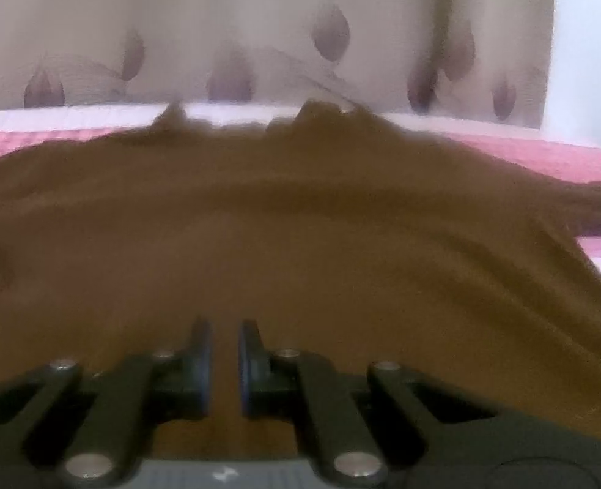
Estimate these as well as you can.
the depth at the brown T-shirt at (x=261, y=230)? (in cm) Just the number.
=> 31.0
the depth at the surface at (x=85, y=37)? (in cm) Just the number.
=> 48.8
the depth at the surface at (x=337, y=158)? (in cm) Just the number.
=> 39.7
